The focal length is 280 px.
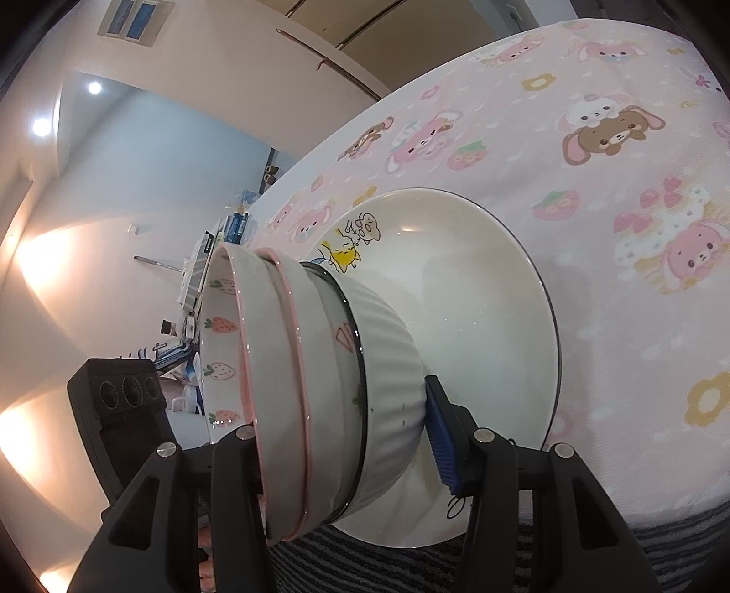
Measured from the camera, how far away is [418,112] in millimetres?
246

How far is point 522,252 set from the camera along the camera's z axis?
0.309 ft

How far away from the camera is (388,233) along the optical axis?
174mm

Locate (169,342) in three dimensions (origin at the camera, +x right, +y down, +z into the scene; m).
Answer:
(-0.469, 0.085, 0.550)

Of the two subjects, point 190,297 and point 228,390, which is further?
point 190,297

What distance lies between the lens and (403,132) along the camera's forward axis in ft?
0.840

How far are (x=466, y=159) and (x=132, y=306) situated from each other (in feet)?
8.150

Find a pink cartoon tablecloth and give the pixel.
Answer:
[616, 183]

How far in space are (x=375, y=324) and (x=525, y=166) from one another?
0.518 feet

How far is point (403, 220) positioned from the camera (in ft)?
0.528

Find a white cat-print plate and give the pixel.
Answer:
[479, 274]

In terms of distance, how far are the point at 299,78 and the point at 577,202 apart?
164.2cm

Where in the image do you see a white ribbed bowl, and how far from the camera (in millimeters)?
[393,356], 92 millimeters

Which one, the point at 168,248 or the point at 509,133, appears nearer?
the point at 509,133

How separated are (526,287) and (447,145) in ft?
0.570

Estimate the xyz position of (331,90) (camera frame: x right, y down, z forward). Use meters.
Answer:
(-0.191, -1.225, 1.226)

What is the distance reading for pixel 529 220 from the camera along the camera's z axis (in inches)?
5.68

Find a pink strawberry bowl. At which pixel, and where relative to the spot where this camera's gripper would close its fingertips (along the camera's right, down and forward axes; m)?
(221,329), offset (-0.080, -0.024, 0.012)

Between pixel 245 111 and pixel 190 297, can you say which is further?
pixel 245 111

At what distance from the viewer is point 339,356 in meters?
0.079

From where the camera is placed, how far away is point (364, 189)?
0.906ft
